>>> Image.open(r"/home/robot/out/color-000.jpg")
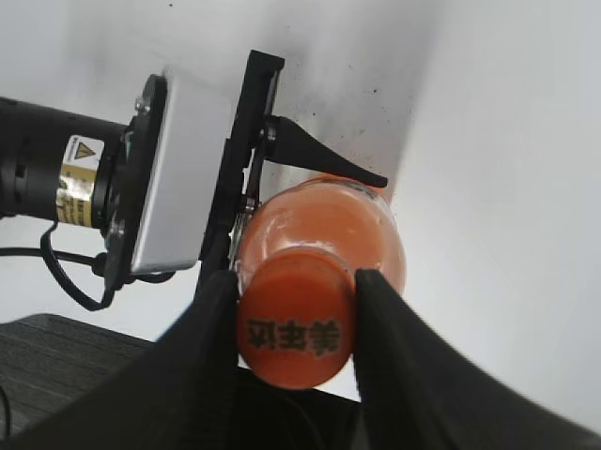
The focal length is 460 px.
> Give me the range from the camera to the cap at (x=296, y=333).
12.0 cm
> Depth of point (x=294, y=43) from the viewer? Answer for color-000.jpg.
36.8 cm
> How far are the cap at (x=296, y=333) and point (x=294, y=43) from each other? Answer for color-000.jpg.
29.8 cm
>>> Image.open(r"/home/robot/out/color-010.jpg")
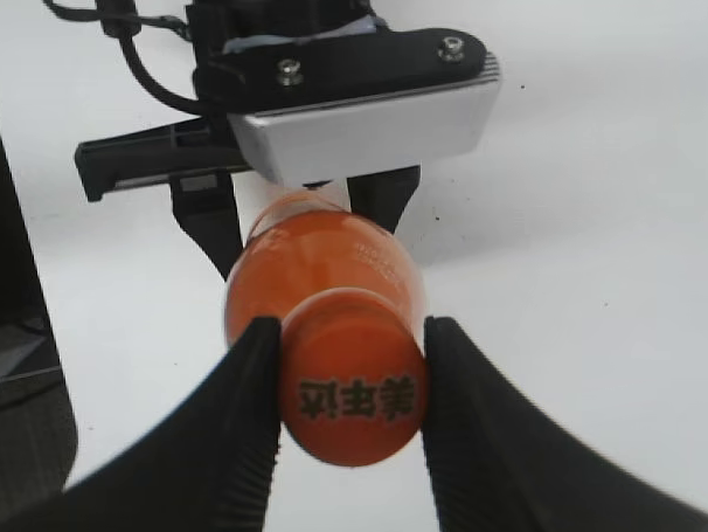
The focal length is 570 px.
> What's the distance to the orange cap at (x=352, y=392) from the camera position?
11.4 cm
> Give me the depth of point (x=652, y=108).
39.8 cm
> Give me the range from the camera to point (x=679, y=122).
40.3 cm
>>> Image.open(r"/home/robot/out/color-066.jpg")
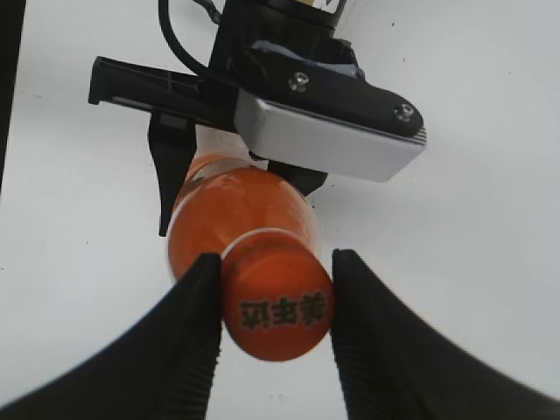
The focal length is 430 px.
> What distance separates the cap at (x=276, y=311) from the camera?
11.9 cm
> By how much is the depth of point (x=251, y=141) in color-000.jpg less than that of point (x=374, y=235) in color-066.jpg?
16.2 cm
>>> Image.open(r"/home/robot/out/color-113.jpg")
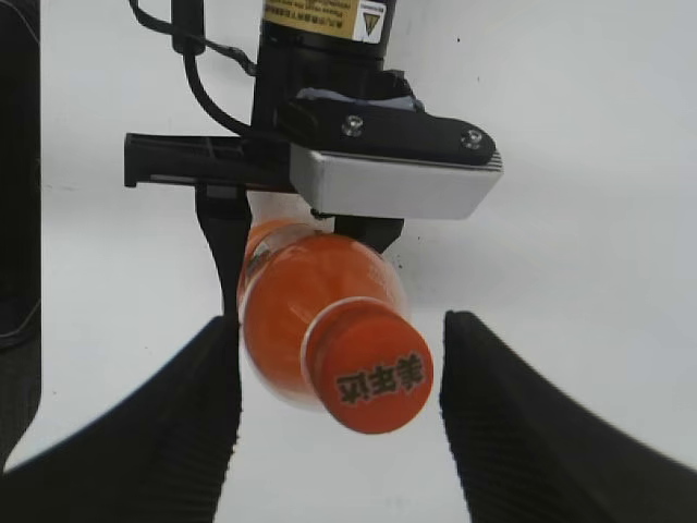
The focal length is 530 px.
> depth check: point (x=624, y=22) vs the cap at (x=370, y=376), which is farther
point (x=624, y=22)
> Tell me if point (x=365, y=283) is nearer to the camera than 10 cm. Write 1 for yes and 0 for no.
0
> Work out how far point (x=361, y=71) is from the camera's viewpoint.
25.8 cm
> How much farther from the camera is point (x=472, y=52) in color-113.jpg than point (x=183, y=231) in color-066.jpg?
23.7 cm
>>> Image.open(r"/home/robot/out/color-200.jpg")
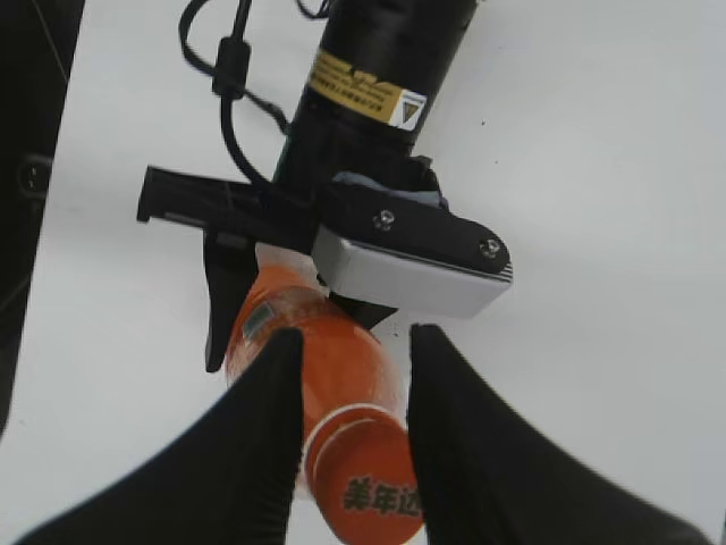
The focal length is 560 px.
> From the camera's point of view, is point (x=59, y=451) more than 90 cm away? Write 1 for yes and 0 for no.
0
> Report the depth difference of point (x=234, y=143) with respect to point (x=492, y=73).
-14.2 cm
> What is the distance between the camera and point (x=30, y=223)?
38.9 cm
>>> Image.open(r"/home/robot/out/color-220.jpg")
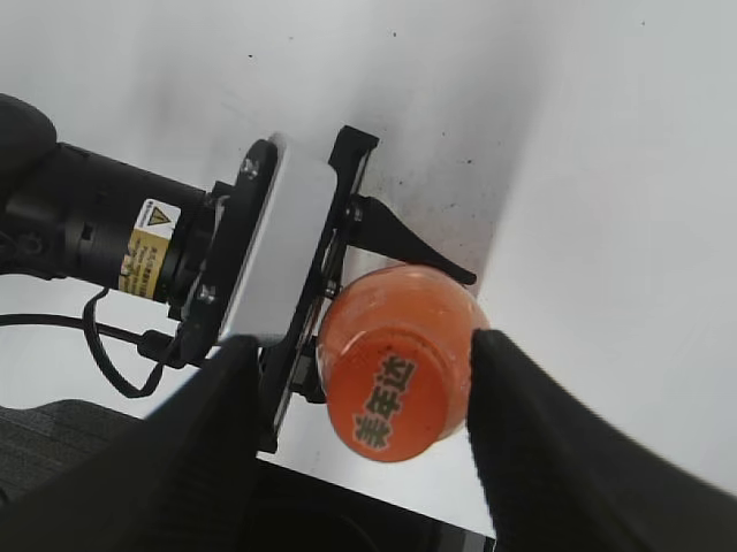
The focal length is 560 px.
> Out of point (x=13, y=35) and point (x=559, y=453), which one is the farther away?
point (x=13, y=35)
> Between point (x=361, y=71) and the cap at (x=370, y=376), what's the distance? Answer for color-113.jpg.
15.9 cm
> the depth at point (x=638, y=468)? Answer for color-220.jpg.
7.1 cm
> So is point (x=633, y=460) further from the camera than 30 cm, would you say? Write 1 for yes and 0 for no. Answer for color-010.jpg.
1
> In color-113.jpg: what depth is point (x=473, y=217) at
43.8 cm
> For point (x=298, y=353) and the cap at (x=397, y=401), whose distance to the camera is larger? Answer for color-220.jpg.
point (x=298, y=353)
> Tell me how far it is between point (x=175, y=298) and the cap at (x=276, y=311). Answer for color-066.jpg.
3.6 cm
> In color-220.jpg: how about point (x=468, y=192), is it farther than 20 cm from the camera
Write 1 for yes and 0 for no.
1
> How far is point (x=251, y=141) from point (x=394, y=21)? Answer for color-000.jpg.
17.0 cm
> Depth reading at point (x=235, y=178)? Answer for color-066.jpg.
20.7 cm
